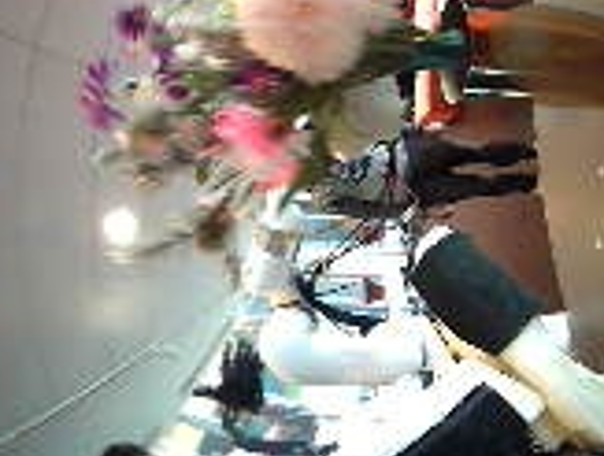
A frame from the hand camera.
Which is closest to the camera between the spot at (479, 120) and the spot at (383, 298)?
[A] the spot at (479, 120) [B] the spot at (383, 298)
A
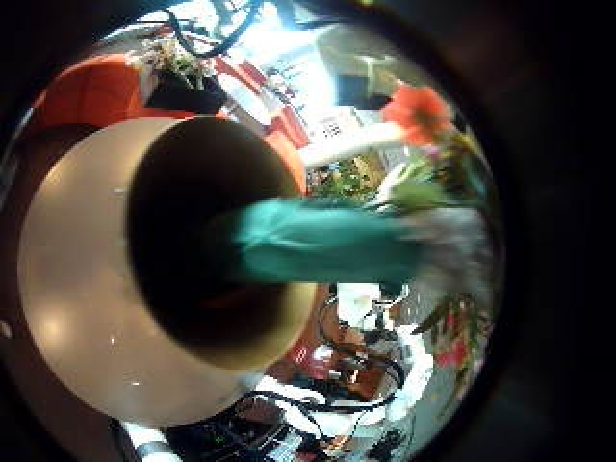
Which is closest to the camera between the spot at (303, 141) and the spot at (303, 176)?
[A] the spot at (303, 141) [B] the spot at (303, 176)
B
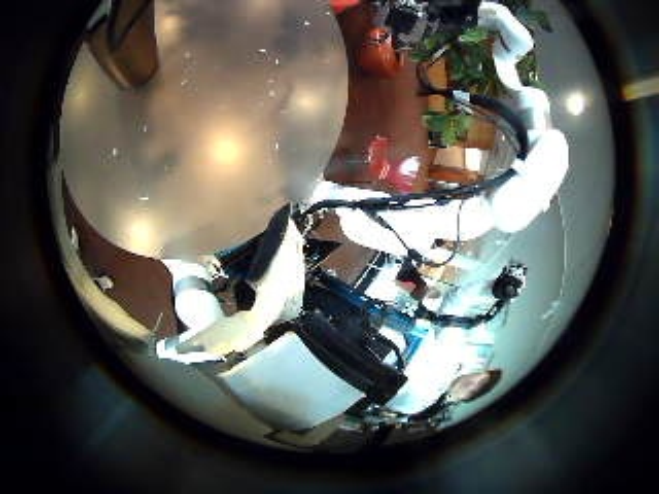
Which is closest to the camera between the spot at (219, 165) and the spot at (258, 130)?
[A] the spot at (219, 165) [B] the spot at (258, 130)
A
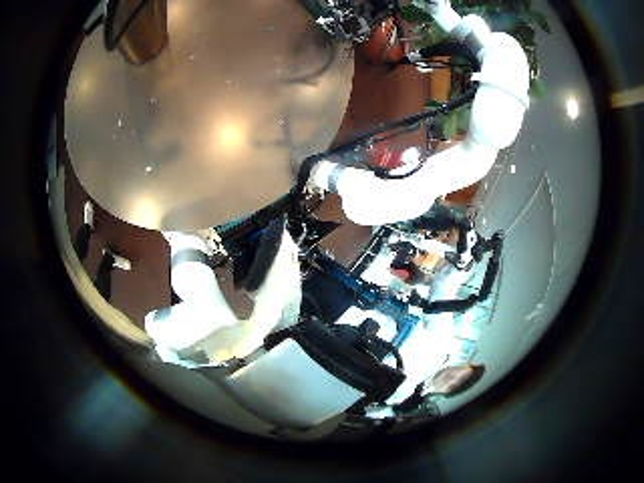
Which is closest to the camera between the spot at (194, 212) and the spot at (306, 125)?
[A] the spot at (194, 212) [B] the spot at (306, 125)
A
